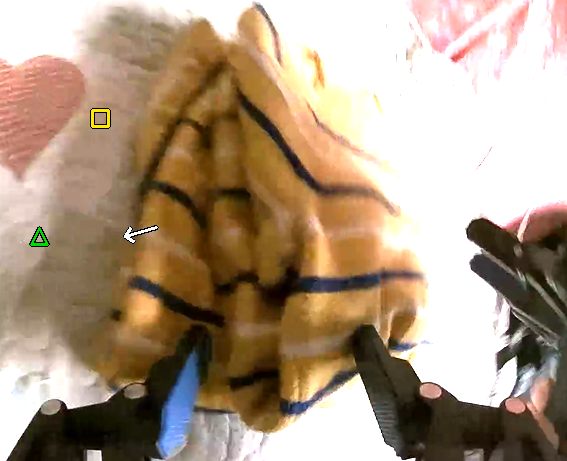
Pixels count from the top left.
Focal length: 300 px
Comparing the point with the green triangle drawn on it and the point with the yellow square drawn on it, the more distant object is the point with the yellow square drawn on it.
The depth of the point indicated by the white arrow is fifteen centimetres.
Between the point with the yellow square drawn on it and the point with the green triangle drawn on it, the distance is nine centimetres.
